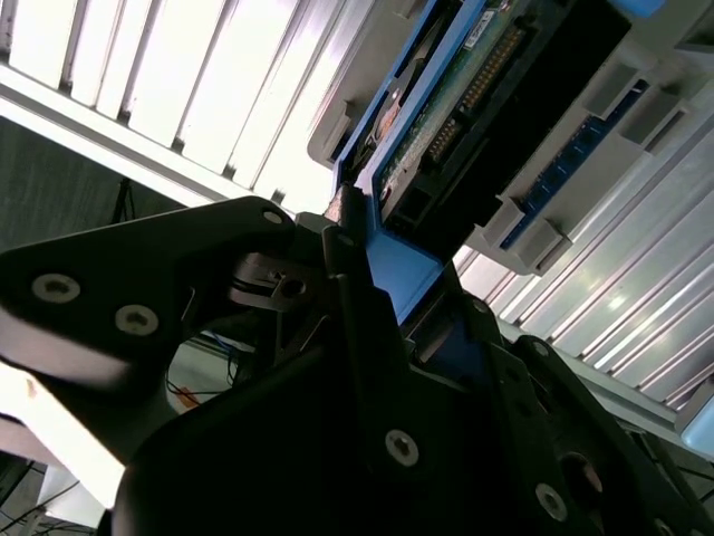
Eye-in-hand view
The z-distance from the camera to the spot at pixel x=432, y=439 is 70 millimetres.
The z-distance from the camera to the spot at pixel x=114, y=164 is 321 millimetres.
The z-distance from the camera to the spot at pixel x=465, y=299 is 125 millimetres.
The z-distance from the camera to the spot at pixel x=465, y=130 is 114 millimetres.
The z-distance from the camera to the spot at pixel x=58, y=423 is 65 millimetres.
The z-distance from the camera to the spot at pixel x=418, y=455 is 65 millimetres.
